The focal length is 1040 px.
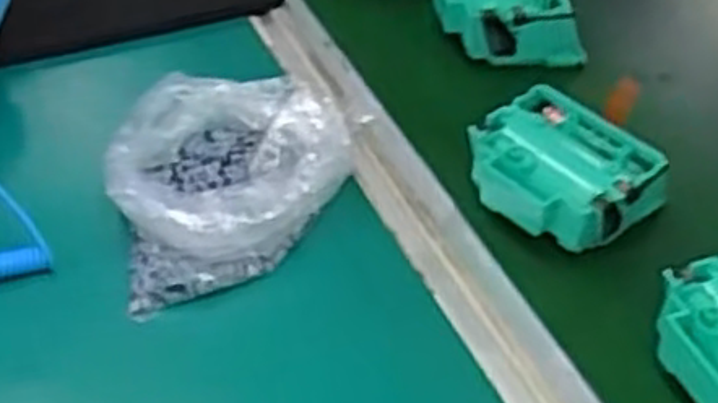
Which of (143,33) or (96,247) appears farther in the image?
(143,33)

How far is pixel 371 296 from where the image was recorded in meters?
0.474

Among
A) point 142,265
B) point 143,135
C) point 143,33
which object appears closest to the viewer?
point 142,265

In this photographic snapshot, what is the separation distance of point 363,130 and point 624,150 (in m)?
0.130

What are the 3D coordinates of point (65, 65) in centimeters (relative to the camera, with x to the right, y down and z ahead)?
(-16.8, -7.8, 58.1)

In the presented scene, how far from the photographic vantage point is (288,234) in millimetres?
484

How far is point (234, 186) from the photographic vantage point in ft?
1.599

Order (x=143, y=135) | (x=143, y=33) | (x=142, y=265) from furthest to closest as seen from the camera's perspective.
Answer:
1. (x=143, y=33)
2. (x=143, y=135)
3. (x=142, y=265)

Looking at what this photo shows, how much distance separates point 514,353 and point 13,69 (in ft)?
1.045

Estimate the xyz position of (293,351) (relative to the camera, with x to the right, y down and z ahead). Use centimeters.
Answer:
(-2.9, 6.5, 45.2)

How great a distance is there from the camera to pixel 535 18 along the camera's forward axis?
0.590 m

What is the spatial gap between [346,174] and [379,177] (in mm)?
19

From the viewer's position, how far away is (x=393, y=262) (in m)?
0.487

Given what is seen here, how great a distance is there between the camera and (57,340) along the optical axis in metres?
0.447

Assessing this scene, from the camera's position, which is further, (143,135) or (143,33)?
(143,33)

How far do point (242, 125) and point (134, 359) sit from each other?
0.142 m

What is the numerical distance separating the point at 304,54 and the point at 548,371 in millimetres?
245

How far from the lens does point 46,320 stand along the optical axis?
452mm

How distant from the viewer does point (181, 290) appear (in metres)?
0.460

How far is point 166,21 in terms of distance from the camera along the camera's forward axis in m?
0.620

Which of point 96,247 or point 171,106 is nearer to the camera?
point 96,247

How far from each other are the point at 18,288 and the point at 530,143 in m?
0.250

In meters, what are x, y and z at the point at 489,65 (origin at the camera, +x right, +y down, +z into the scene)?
(0.073, -0.078, 0.609)
